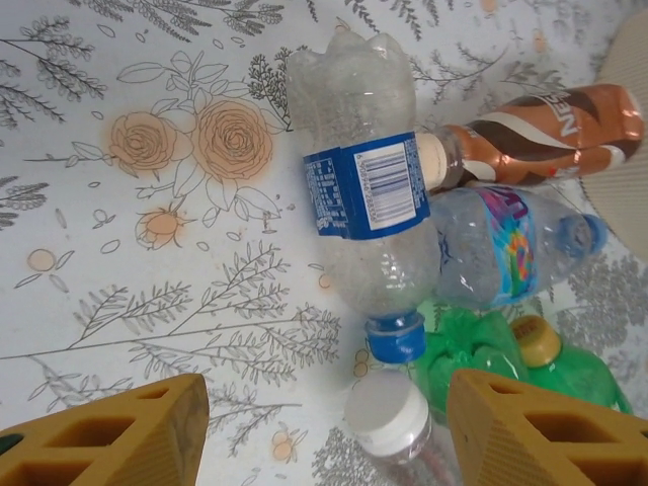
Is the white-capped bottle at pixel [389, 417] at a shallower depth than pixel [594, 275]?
Yes

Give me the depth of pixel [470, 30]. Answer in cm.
27 centimetres

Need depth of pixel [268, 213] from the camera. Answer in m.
0.21 metres

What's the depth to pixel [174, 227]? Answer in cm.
19 centimetres

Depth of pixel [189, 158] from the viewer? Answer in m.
0.19 metres

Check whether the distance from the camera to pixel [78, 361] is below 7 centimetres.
No

